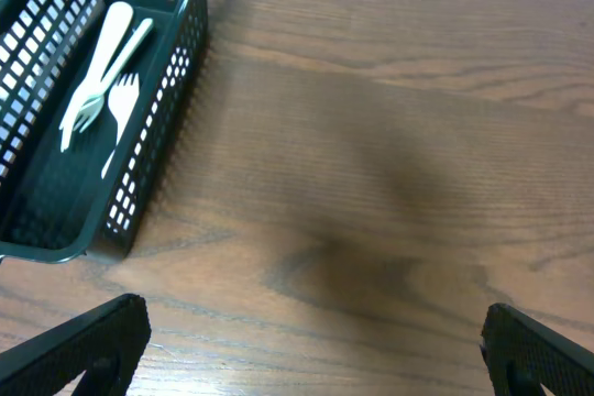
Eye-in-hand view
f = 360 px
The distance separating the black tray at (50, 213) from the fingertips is 28.0 cm.
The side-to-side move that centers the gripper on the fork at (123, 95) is 17.3 cm to the left.
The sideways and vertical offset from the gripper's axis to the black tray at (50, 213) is 20.9 cm to the left and 5.8 cm down.
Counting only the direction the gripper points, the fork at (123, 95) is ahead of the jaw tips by 25.7 cm.
